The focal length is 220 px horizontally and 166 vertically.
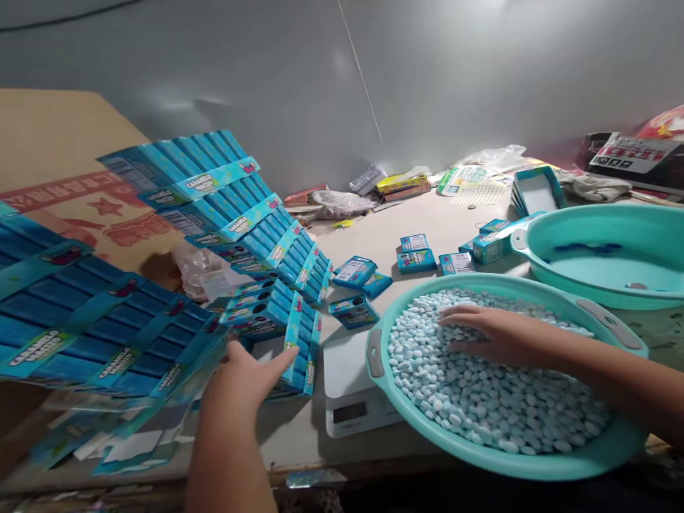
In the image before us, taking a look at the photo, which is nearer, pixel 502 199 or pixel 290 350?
pixel 290 350

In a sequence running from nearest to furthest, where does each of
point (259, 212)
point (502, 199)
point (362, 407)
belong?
point (362, 407) → point (259, 212) → point (502, 199)

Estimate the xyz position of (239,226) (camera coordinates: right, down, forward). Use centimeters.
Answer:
(-18.1, -7.2, 44.5)

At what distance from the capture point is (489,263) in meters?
0.497

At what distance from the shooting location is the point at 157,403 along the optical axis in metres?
0.474

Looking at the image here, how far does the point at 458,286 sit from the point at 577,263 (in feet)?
0.916

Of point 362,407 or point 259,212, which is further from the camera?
point 259,212

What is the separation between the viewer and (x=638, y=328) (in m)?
0.280

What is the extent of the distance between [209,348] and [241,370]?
0.977 feet

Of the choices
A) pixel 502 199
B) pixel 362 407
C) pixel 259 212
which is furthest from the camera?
pixel 502 199

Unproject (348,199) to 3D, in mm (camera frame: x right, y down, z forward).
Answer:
(36, -328, 979)

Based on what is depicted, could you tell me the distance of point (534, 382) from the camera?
0.218m

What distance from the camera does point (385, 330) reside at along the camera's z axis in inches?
13.94

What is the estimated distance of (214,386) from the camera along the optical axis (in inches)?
12.14

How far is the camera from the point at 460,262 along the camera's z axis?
1.659 feet

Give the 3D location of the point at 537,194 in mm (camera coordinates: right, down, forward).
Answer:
(554, -234, 552)

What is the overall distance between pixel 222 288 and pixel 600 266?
0.938 m

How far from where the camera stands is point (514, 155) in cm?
82.0

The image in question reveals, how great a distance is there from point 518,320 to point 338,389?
1.028 feet

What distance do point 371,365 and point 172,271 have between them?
2.426ft

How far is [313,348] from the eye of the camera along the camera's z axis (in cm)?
48.0

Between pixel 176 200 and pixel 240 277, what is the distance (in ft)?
1.141

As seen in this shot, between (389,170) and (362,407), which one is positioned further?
(389,170)
